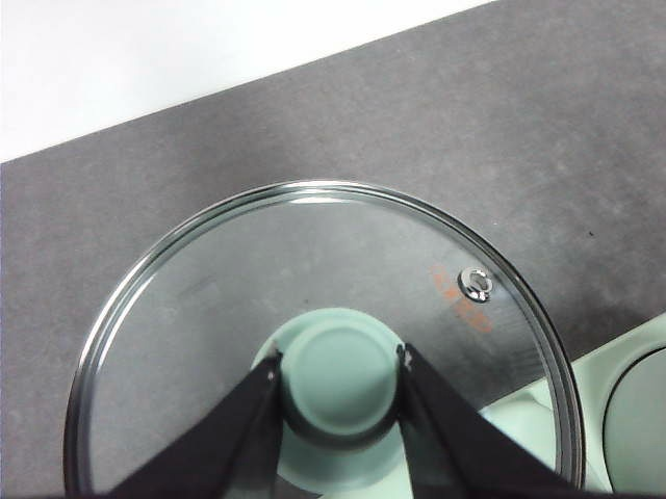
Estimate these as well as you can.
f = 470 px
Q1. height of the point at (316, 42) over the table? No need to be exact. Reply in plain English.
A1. Relative to the table, the height of the point at (316, 42) is 21 millimetres.

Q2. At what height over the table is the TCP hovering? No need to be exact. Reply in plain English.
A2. The tool tip's height over the table is 250 millimetres.

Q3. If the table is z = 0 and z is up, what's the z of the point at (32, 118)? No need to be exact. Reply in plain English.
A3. Relative to the table, the height of the point at (32, 118) is 42 millimetres.

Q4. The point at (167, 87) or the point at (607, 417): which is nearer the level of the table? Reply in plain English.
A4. The one that's lower is the point at (167, 87).

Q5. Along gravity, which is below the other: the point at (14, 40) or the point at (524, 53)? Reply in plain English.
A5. The one that's lower is the point at (524, 53).

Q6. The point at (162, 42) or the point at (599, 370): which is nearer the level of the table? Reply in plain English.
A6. Of the point at (162, 42) and the point at (599, 370), the point at (599, 370) is lower.

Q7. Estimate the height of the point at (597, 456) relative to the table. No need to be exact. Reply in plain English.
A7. The point at (597, 456) is 59 millimetres above the table.

